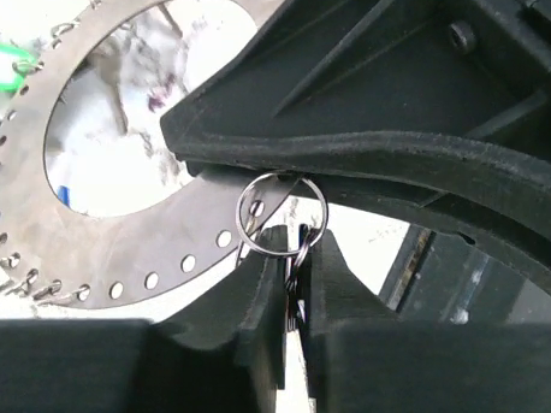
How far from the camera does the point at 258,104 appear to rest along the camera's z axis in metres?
0.11

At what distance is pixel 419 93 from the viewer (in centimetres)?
9.4

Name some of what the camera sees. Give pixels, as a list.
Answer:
- small split ring [267, 208]
- keyring [161, 261]

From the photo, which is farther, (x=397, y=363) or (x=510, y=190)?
(x=510, y=190)

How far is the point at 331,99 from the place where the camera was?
105 millimetres

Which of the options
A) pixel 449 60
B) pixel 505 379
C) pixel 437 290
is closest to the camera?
pixel 505 379

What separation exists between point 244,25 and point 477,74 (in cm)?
21.6

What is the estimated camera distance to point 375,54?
0.10 m

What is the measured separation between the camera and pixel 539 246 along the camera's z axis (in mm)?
92

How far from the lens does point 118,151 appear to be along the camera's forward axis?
274 mm

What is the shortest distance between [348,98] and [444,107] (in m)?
0.02

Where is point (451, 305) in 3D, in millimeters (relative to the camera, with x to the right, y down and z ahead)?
(153, 86, 401)

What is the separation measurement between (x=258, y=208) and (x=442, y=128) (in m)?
0.06

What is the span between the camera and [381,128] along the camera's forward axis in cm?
9.5

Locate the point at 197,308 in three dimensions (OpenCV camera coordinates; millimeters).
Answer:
(-14, 18, 88)

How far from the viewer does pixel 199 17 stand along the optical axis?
0.27 meters

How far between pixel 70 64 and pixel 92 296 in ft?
0.36
